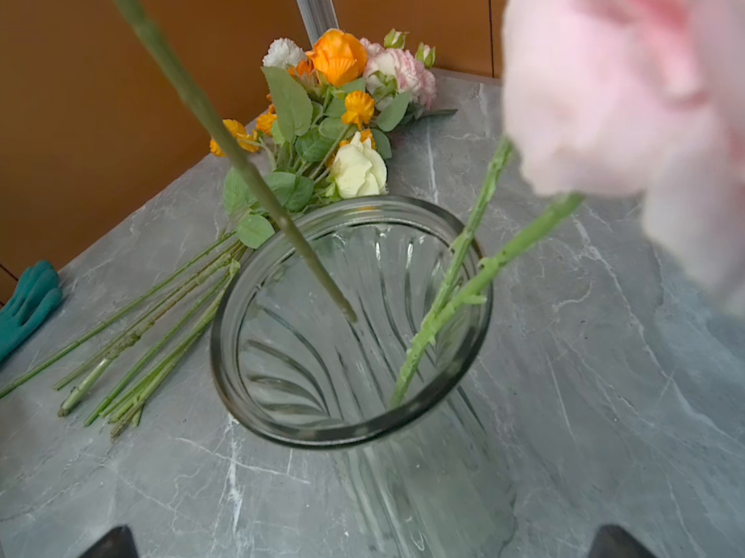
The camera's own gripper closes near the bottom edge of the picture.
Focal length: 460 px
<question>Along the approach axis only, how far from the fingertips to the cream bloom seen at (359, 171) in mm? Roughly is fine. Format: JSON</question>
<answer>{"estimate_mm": 430}</answer>
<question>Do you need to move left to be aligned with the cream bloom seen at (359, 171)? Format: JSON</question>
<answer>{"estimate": true}</answer>
